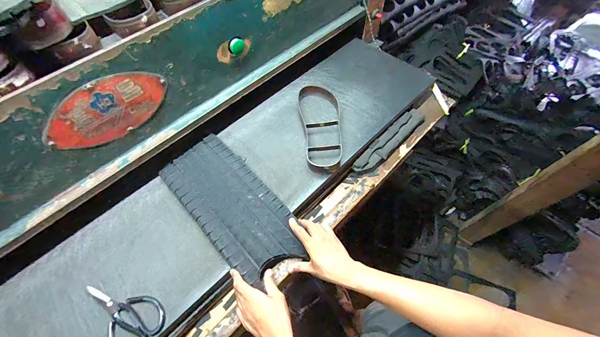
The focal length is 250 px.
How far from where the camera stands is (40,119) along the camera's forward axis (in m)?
0.44

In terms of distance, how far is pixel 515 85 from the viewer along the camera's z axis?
54.11 inches

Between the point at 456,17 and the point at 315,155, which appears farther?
the point at 456,17

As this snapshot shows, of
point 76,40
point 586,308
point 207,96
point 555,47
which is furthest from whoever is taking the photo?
point 555,47

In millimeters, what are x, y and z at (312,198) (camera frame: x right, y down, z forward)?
(30, 75, 629)

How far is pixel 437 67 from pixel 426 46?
14.1 cm

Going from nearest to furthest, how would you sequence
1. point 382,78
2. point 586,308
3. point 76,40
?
point 76,40 → point 382,78 → point 586,308

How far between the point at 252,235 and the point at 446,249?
1.34m

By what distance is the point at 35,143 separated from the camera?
0.46 metres

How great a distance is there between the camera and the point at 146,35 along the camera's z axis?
480mm

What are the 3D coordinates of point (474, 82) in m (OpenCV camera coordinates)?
(1.007, -0.500, 1.468)

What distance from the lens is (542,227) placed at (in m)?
1.22

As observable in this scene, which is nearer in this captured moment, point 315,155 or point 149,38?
point 149,38

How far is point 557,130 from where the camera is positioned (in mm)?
1328

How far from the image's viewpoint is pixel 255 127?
2.461ft

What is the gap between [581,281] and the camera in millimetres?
1299

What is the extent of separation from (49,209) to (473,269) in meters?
1.77

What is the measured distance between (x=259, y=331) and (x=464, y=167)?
1.50 metres

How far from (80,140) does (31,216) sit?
0.19m

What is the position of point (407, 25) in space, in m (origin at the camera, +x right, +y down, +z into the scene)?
(0.612, -0.814, 1.448)

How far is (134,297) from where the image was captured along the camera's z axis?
0.52 meters

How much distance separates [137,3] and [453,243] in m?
1.72
